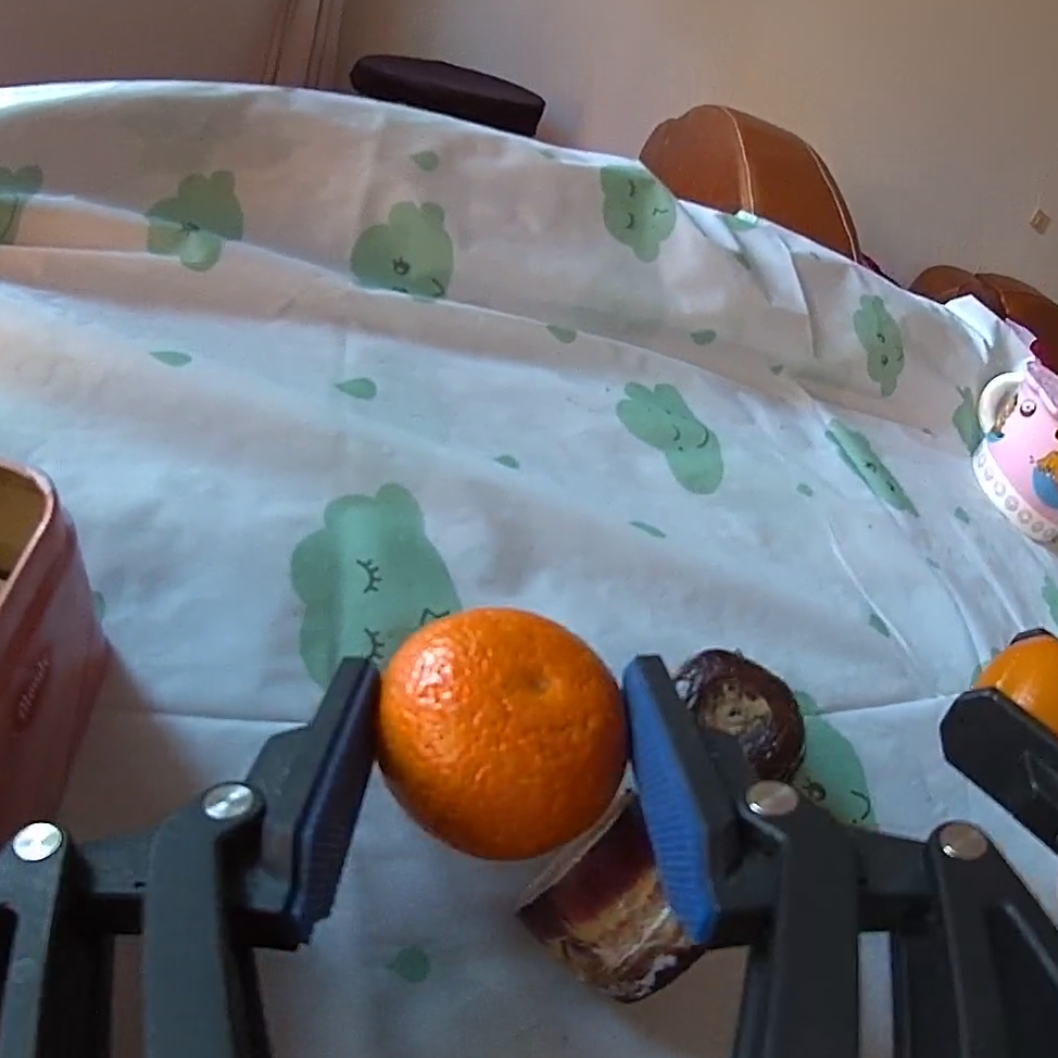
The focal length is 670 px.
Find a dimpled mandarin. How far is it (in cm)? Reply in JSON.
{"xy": [504, 731], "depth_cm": 9.8}
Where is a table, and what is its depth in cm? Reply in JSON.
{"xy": [325, 416], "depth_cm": 19.8}
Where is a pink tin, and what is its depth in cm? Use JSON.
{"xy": [32, 655], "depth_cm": 8.8}
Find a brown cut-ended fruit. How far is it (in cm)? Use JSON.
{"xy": [613, 905], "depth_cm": 9.7}
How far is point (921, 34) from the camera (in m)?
1.560
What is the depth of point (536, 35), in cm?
187.3
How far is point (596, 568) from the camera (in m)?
0.191
